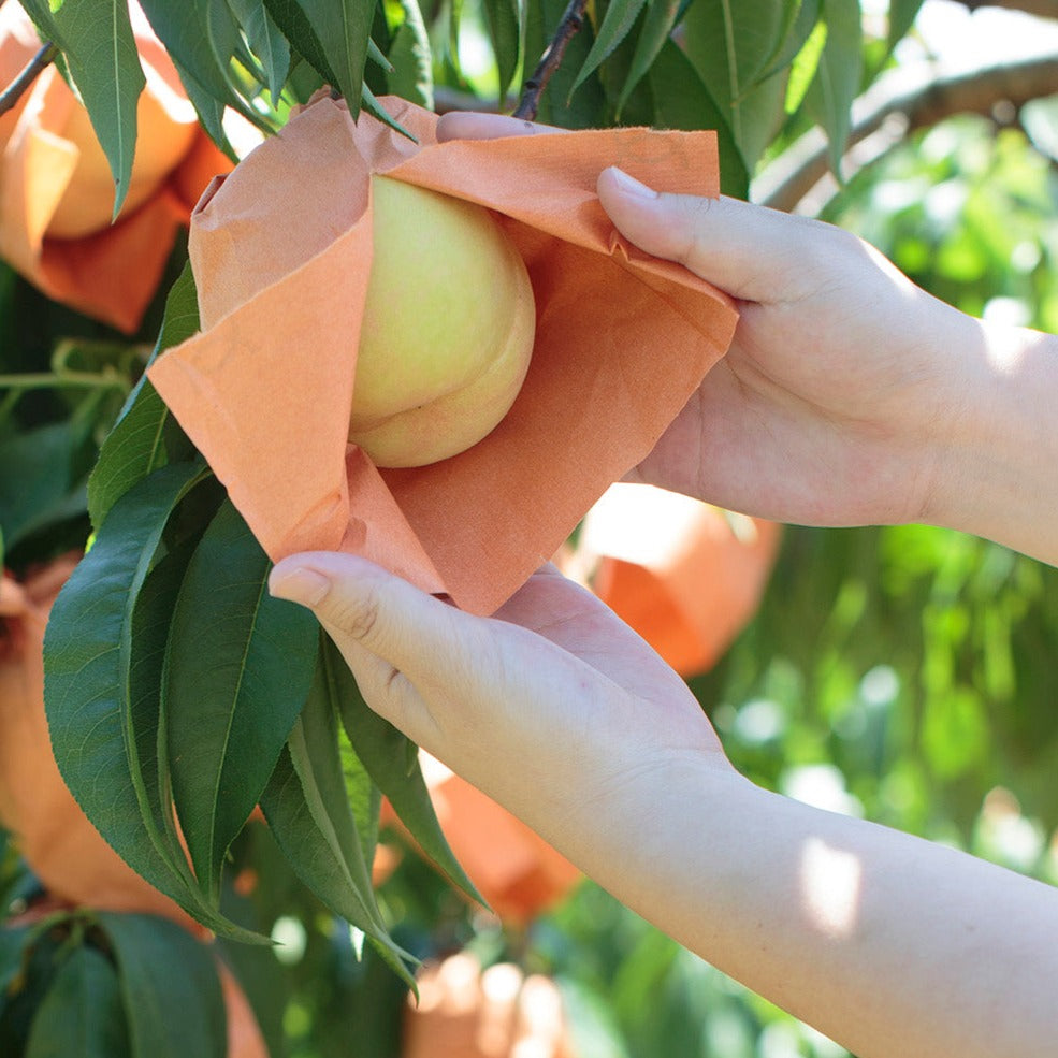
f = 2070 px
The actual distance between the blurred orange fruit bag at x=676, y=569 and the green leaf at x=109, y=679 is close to 374mm.
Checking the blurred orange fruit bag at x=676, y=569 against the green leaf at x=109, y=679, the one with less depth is the green leaf.
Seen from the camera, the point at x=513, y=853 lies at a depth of 914mm.
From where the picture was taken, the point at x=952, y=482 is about 677mm away.
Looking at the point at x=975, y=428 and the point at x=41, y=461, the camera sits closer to the point at x=975, y=428.
